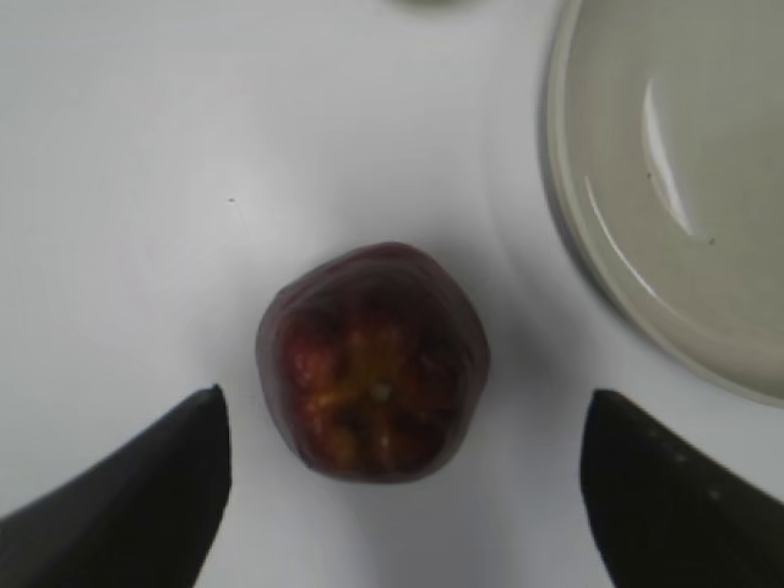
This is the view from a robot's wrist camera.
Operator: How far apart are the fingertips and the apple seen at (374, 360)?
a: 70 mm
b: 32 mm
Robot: b
